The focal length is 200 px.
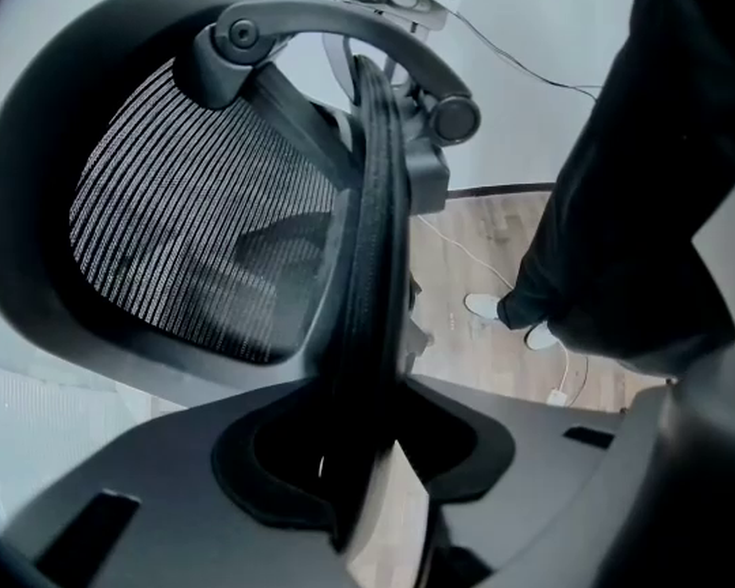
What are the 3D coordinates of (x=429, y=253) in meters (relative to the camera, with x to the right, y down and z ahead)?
(0.358, -0.231, 1.145)

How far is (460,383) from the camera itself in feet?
3.025

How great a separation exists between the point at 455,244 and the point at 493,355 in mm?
641

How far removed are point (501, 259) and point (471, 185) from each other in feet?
1.691

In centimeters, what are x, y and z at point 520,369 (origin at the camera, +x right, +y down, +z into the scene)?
(74.6, 37.5, 84.6)

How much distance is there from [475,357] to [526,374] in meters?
0.270

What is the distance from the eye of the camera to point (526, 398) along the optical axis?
795 millimetres

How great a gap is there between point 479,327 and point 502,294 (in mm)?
218

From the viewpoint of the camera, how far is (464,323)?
3.274ft

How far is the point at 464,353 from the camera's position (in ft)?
3.147

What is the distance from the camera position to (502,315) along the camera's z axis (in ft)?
2.791

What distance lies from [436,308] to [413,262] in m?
0.296

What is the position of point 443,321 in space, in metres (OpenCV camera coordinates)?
(0.392, 0.147, 1.032)

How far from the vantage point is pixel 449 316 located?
3.374ft

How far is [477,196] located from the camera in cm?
115.8

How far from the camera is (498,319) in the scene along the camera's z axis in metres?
0.917

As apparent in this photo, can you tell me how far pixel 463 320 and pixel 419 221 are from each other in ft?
2.141

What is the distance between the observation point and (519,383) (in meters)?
0.828
